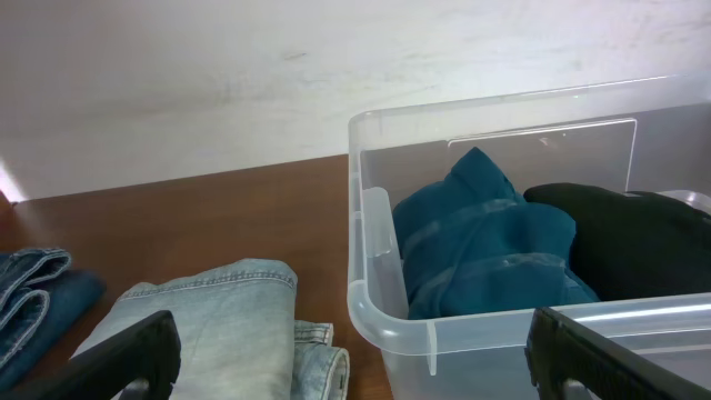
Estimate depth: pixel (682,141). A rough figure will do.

It's 0.38 m away.

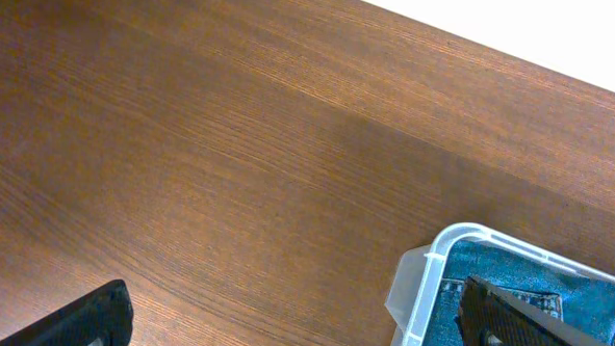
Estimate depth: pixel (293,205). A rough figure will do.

It's 0.38 m away.

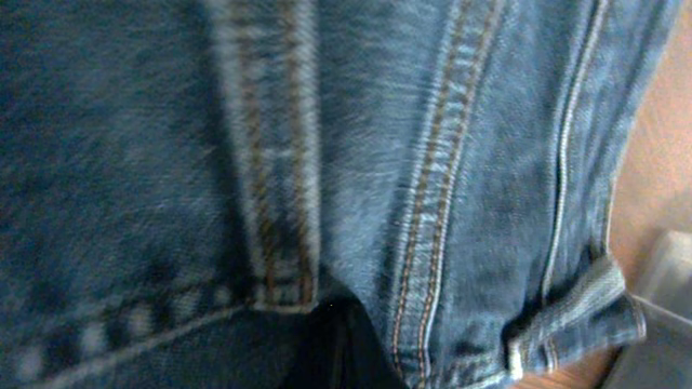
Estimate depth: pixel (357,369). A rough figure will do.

It's 0.06 m away.

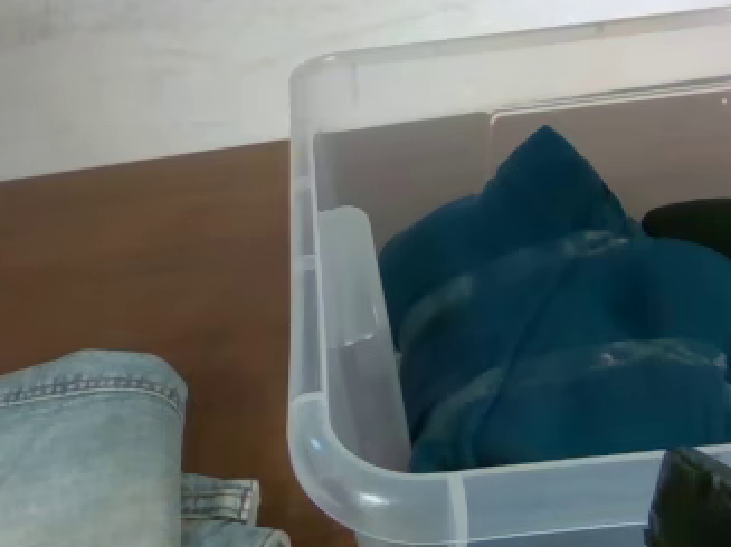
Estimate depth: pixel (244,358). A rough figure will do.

It's 0.38 m away.

